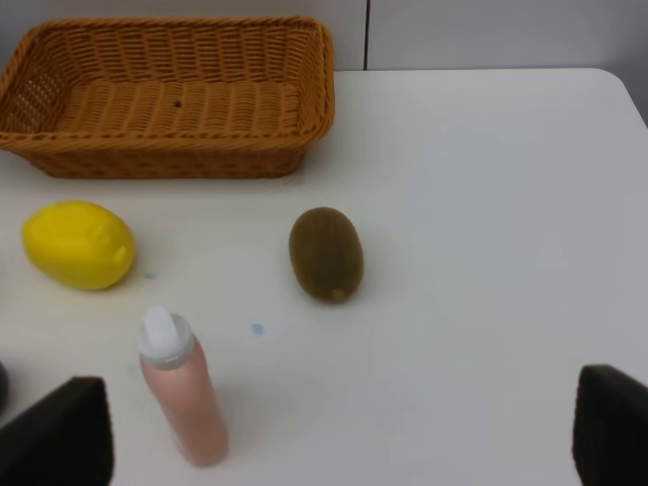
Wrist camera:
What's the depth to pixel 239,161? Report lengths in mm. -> I'd say 531 mm.
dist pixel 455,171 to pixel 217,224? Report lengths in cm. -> Best guess: 22.8 cm.
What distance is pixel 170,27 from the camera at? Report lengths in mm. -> 618 mm or so.
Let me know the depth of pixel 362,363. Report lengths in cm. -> 44.0 cm, roughly.
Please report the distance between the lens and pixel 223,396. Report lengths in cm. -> Pixel 223,396 sits about 41.7 cm away.
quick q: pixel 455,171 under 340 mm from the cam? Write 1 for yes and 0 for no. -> 0
